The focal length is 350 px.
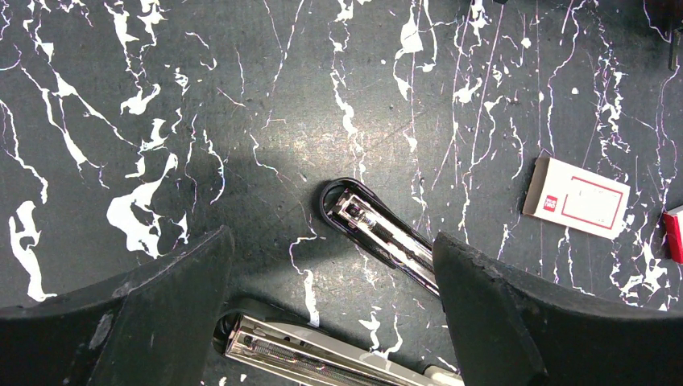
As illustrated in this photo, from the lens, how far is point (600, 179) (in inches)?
9.01

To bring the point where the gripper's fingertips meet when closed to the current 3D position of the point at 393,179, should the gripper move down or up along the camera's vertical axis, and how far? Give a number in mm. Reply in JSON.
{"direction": "up", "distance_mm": 28}

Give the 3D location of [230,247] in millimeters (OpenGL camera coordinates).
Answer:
(-45, -22, -150)

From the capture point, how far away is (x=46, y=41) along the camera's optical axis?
0.172 metres

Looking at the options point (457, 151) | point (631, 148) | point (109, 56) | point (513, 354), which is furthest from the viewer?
point (631, 148)

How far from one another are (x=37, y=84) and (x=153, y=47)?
59 millimetres

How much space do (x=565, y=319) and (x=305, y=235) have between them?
0.503 ft

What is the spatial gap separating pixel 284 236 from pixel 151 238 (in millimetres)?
72

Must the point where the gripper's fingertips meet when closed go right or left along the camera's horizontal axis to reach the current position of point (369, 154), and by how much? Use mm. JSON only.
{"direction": "right", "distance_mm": 23}

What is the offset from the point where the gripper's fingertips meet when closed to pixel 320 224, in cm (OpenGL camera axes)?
(-0.6, 0.1, -5.6)

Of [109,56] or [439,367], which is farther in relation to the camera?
[439,367]

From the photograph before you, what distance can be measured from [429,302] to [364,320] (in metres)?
0.044

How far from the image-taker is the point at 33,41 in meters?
0.171

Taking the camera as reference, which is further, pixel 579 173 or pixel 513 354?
pixel 579 173

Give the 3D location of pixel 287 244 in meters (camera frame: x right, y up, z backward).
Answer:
(-0.027, -0.028, -0.203)

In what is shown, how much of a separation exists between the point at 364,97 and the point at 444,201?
0.082 m

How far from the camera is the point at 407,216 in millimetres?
216

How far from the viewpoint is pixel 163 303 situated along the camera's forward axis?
0.301 ft

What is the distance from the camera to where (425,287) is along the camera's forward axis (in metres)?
0.222

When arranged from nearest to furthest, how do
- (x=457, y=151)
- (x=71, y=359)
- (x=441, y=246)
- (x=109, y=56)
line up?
(x=71, y=359) → (x=441, y=246) → (x=109, y=56) → (x=457, y=151)

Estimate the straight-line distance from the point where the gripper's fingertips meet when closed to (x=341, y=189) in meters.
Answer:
0.057

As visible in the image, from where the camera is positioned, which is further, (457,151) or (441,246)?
(457,151)

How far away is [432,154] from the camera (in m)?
0.217

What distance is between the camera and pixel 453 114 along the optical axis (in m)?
0.217

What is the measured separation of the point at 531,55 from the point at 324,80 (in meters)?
0.139

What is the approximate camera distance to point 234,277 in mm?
198

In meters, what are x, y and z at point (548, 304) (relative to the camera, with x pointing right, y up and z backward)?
(0.045, -0.023, -0.073)
